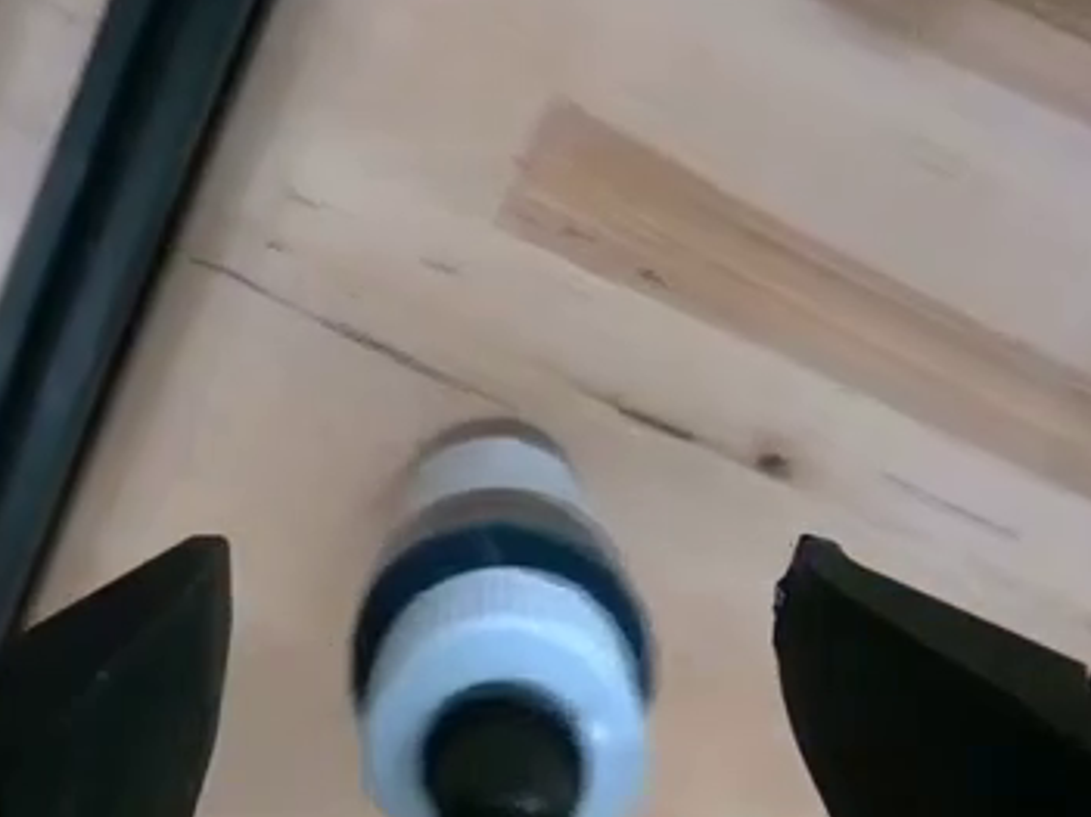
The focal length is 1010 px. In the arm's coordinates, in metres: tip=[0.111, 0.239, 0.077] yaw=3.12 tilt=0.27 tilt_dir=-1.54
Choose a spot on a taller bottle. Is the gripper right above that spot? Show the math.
Taller bottle: at (495, 641)
Going straight down, the gripper lands at: (521, 596)
Offset right in the picture ≈ -0.004 m
Offset up in the picture ≈ 0.001 m
Picture right, in the arm's axes = (cos(yaw), sin(yaw)) = (cos(3.12), sin(3.12)) = (-1.000, 0.022)
Picture up, in the arm's axes = (-sin(yaw), cos(yaw)) = (-0.022, -1.000)
Move = offset right · picture right + offset up · picture up = -0.004 · (-1.000, 0.022) + 0.001 · (-0.022, -1.000) = (0.004, -0.001) m
Goal = tip + move = (0.111, 0.239) + (0.004, -0.001) = (0.115, 0.238) m
Length of the move = √(0.004² + (-0.001)²) = 0.004 m
Lined up (within 0.02 m)? 0.004 < 0.02, so yes
